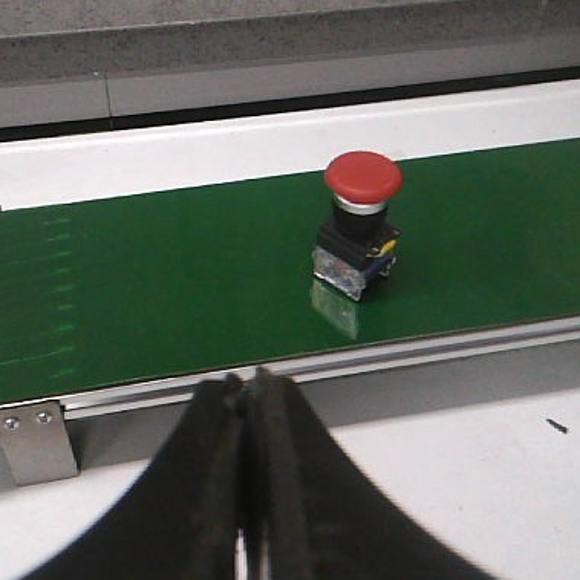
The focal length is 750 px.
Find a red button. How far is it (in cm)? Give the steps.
Position in the image: (368, 178)
Edge pixels: (326, 177), (401, 177)
Size in the image = 401 - 326 = 75 px
Actual size ≈ 3.8 cm
Depth = focal length · actual size / size in the image = 750 · 3.8 / 75 = 38.0 cm
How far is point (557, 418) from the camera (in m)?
0.45
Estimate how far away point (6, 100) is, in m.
0.62
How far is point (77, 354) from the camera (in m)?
0.39
